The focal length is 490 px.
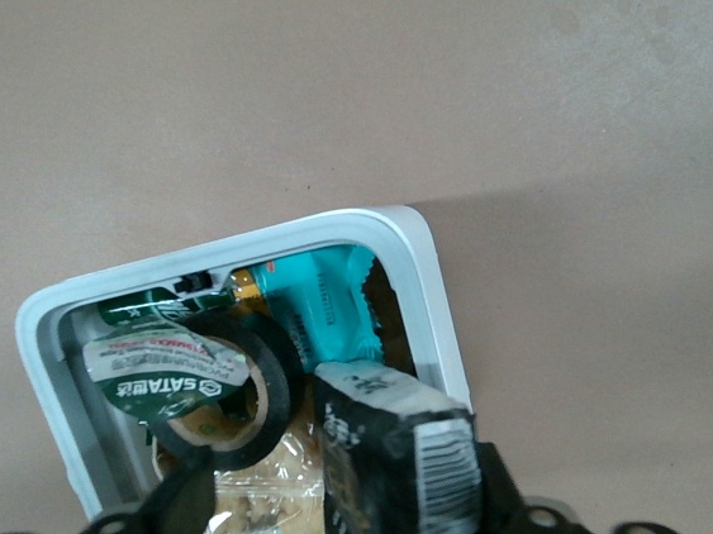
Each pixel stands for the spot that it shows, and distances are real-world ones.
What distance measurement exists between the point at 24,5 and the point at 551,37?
11.71 inches

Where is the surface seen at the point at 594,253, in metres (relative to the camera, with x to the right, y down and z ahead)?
(0.122, -0.007, 0.245)

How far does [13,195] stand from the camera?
1.051 feet

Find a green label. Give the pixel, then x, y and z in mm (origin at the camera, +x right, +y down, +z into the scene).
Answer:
[226, 386], at (-43, 40, 162)

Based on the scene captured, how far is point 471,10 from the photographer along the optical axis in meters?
0.241

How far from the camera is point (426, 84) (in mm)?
251

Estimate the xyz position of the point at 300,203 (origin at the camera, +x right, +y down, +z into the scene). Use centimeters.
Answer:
(-3.1, -3.6, 27.7)

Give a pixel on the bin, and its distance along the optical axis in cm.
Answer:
[413, 271], 14.7 cm

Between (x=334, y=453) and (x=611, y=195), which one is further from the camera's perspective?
(x=611, y=195)

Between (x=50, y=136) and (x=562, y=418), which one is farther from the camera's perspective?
(x=50, y=136)

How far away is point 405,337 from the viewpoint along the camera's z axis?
161mm

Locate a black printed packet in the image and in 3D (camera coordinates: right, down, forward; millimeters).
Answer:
[398,480], at (10, 52, 118)

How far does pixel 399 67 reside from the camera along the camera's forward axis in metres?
0.253

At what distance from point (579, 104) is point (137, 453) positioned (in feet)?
0.840

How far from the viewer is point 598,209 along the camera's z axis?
0.242m

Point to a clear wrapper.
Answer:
(265, 499)

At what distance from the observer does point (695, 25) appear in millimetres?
220

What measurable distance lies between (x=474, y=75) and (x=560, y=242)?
0.313 ft

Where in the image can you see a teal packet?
[328, 308]

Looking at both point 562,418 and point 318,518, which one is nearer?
point 318,518

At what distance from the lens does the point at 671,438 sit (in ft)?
0.822

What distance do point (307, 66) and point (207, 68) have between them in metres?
0.058
